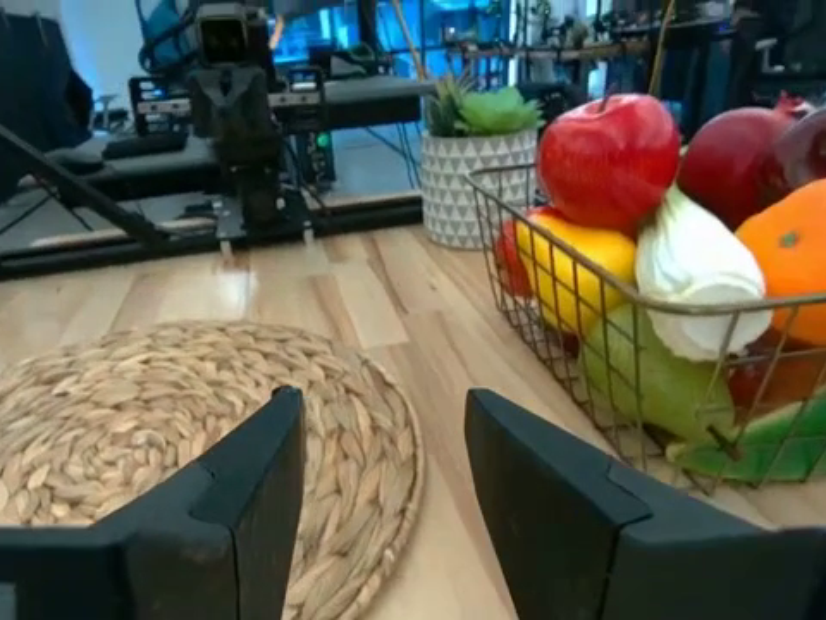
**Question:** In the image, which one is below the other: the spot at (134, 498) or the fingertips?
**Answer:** the spot at (134, 498)

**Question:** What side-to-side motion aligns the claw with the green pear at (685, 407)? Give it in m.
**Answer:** right by 0.164 m

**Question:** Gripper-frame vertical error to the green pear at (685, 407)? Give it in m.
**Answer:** down by 0.089 m

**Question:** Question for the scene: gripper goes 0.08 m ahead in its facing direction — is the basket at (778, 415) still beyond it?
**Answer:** yep

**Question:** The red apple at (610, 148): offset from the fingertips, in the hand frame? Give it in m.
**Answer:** right by 0.147 m, then up by 0.031 m, then forward by 0.244 m

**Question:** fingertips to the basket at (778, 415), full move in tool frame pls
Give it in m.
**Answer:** right by 0.207 m, then down by 0.090 m, then forward by 0.144 m

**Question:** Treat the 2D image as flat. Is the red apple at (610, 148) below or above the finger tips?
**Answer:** above

